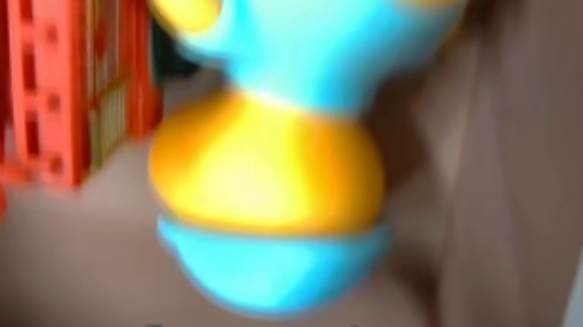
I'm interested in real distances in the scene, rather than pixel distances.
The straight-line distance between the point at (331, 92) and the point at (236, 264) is 3.9 centimeters.
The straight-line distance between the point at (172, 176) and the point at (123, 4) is 3.5 centimeters.
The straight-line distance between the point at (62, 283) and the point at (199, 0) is 12.2 centimeters.
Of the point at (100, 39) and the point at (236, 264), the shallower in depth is the point at (100, 39).
